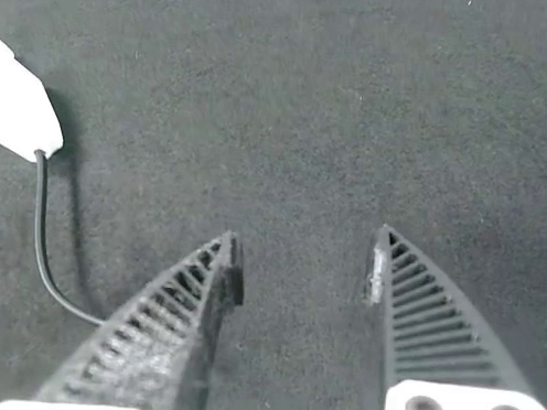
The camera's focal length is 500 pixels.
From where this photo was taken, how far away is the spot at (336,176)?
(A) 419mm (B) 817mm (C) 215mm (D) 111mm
(C)

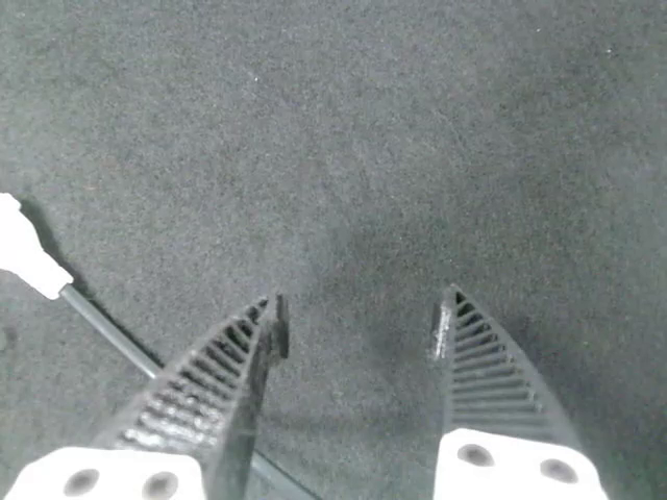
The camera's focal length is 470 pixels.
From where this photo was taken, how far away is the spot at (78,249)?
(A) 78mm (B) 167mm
(B)

